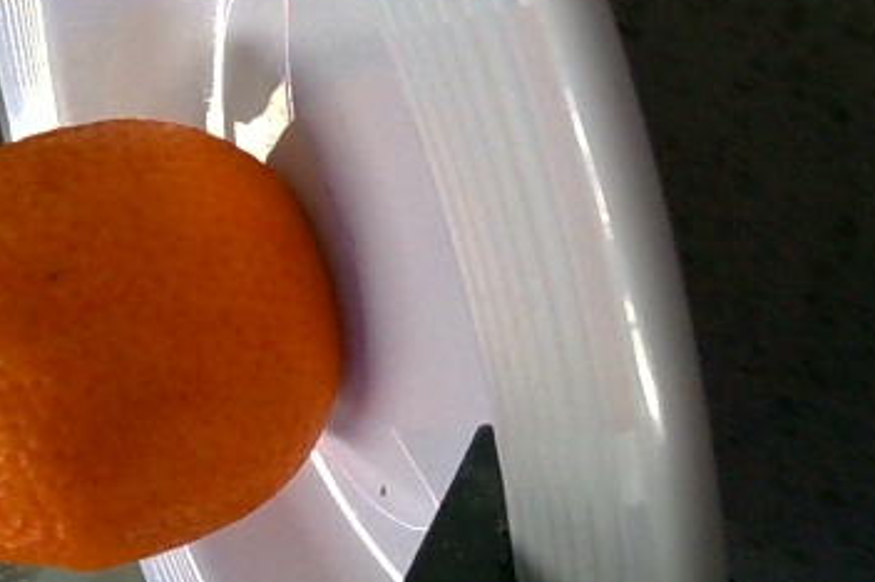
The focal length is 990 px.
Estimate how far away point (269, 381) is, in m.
0.147
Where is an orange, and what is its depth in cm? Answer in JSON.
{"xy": [105, 332], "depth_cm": 13.5}
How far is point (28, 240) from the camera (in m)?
0.137
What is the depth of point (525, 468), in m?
0.071
